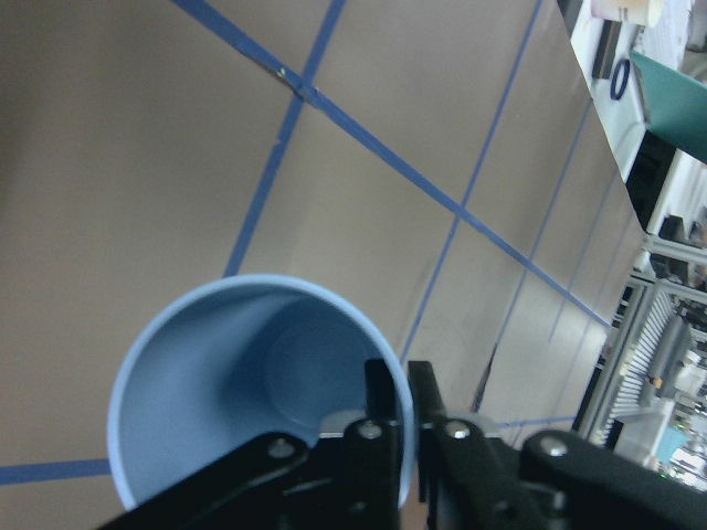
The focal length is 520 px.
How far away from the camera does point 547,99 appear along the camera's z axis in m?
0.581

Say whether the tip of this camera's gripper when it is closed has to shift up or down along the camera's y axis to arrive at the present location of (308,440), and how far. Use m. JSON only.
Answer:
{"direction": "down", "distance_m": 0.037}

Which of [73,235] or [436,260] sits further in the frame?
[436,260]

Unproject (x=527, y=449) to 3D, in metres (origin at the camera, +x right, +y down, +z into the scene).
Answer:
(0.034, 0.039, 0.107)

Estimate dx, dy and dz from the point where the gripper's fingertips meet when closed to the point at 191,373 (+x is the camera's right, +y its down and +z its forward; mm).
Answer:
(-70, -1, 19)

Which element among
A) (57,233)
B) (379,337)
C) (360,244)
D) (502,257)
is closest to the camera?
(379,337)

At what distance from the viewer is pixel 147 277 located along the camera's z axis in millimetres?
270

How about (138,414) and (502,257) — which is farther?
(502,257)

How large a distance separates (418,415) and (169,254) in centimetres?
19.5

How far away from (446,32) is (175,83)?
0.237 meters

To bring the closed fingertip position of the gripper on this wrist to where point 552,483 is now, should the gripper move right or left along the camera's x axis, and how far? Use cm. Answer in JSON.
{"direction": "right", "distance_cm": 2.5}

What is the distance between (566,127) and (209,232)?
51.6 centimetres

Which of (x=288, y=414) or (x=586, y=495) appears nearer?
(x=586, y=495)

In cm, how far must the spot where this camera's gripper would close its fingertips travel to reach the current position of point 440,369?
43.8

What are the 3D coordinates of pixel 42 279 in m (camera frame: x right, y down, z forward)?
(-0.143, 0.007, 0.231)

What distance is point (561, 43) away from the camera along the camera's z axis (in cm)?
56.4

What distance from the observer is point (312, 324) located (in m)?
0.232

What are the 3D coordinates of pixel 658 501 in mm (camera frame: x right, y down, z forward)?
(51, 41, 88)

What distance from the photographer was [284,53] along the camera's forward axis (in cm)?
29.3

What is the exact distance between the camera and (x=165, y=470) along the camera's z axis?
158 millimetres

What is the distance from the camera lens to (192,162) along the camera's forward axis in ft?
0.885

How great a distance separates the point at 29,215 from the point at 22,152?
0.087 ft

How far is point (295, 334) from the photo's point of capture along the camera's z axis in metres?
0.229

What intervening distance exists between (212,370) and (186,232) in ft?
0.378

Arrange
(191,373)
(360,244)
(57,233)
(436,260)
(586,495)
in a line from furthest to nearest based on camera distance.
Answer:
1. (436,260)
2. (360,244)
3. (57,233)
4. (191,373)
5. (586,495)

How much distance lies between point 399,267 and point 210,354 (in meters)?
0.285

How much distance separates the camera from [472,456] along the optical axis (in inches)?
3.98
